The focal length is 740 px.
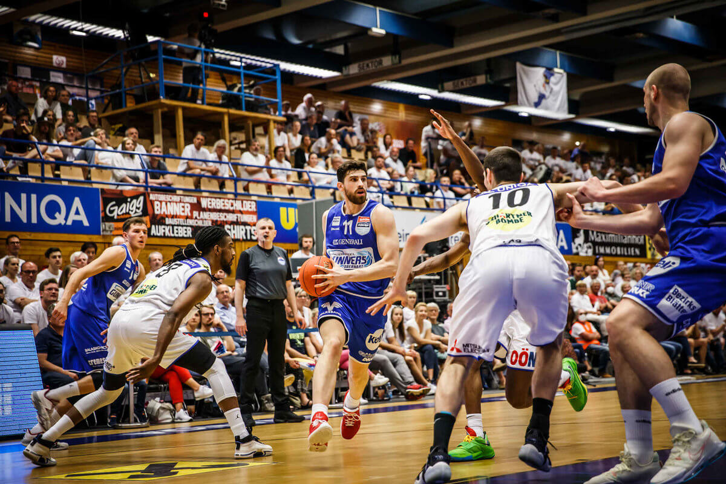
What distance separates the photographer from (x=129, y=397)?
891cm

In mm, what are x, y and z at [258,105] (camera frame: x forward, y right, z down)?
(18359, -2579, -3371)

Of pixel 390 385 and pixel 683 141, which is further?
pixel 390 385

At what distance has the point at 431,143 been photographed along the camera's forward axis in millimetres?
23578

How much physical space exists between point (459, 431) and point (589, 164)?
74.6 feet

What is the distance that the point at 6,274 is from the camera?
34.3ft

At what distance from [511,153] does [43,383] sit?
21.9 ft

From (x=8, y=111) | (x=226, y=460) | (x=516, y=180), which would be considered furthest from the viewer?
(x=8, y=111)

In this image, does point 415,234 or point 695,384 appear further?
point 695,384

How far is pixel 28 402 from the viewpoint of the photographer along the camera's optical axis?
25.9 ft

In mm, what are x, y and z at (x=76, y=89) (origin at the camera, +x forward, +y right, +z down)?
(18016, -6946, -3690)

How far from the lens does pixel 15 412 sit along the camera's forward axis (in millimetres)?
7758

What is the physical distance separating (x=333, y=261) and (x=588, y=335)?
400 inches

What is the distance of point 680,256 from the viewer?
139 inches

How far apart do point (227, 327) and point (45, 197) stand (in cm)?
377

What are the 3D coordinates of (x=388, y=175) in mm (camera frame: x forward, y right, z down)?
(18922, 639, -1703)

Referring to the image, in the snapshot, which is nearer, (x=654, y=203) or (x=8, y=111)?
(x=654, y=203)

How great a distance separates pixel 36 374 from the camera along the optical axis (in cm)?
795

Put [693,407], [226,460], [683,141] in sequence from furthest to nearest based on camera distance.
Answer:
[693,407], [226,460], [683,141]

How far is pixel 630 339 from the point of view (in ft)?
11.4

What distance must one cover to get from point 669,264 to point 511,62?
814 inches

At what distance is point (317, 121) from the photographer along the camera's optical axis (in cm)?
1980

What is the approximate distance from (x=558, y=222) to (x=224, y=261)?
48.8 ft
